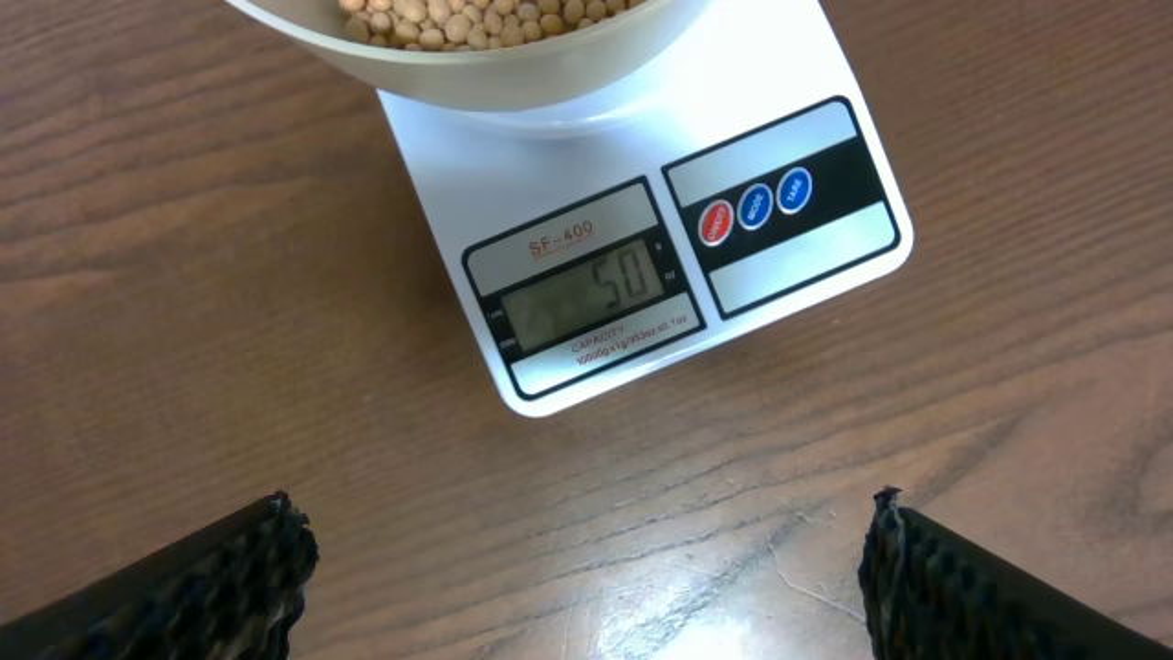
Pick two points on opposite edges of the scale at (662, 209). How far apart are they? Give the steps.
Actual span ~ 15.0 cm
Edge pixels: (444, 261), (862, 99)
Span in the image = sqrt((862 - 444)**2 + (261 - 99)**2) = 448 px
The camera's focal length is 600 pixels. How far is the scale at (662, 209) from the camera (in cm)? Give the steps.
Distance from the camera = focal length * actual span / span in the image = 600 * 15.0 / 448 = 20.1 cm
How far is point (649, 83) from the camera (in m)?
0.19
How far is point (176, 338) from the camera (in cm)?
22.1
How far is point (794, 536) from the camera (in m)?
0.21
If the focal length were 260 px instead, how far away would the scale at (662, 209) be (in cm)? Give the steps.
Distance from the camera = focal length * actual span / span in the image = 260 * 15.0 / 448 = 8.7 cm
